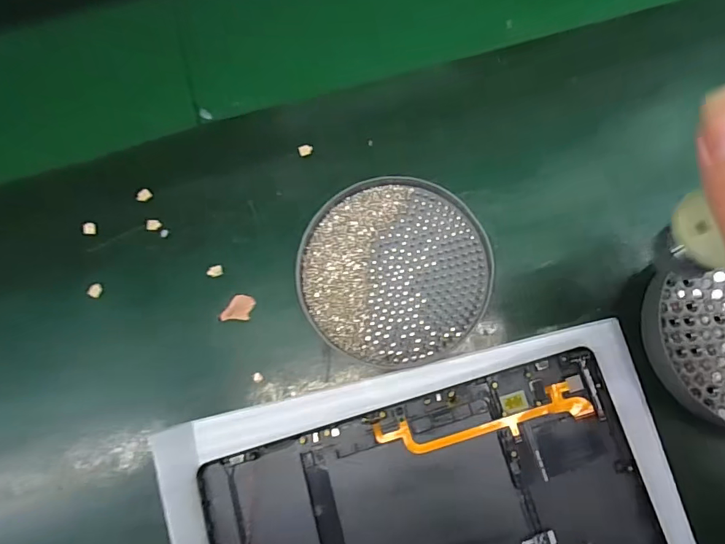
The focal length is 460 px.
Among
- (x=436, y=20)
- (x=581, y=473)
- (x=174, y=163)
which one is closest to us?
(x=581, y=473)

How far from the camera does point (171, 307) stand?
28.8cm

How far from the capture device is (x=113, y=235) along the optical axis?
1.002 ft

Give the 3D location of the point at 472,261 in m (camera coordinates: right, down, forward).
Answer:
(0.068, -0.006, 0.277)

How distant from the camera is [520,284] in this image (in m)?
0.28

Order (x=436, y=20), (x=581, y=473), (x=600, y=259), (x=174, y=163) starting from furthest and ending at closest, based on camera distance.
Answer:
(x=436, y=20)
(x=174, y=163)
(x=600, y=259)
(x=581, y=473)

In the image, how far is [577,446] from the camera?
254 mm

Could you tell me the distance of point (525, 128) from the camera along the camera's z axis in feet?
1.01

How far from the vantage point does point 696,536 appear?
241 mm

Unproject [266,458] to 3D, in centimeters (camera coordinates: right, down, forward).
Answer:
(-5.5, 10.7, 26.8)

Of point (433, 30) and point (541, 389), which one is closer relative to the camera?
point (541, 389)

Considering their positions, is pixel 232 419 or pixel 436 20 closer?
pixel 232 419

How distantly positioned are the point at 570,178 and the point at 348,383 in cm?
19.4

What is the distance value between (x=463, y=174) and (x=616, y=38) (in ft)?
0.44

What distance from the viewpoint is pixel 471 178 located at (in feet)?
0.99

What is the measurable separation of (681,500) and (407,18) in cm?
44.6

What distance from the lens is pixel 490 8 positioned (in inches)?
17.02

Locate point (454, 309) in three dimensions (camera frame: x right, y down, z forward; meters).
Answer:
(0.055, 0.022, 0.272)

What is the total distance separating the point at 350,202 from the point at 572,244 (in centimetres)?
14.4

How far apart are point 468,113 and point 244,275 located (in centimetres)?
18.5

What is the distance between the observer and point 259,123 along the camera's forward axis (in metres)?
0.32

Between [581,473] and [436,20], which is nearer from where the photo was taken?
[581,473]

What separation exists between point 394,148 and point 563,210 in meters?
0.12
